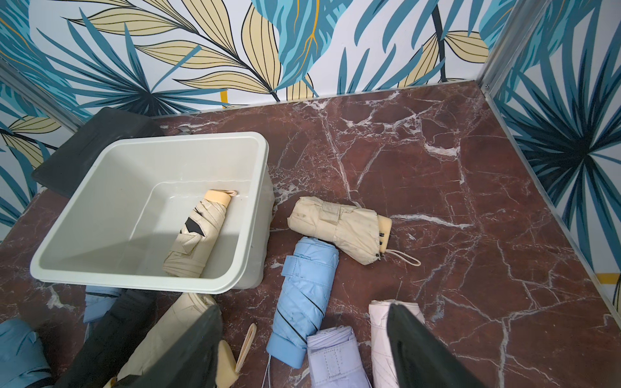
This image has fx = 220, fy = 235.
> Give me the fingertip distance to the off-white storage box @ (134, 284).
25.1 centimetres
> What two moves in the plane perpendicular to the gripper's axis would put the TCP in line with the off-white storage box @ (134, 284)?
19.5 centimetres to the left / 11.0 centimetres down
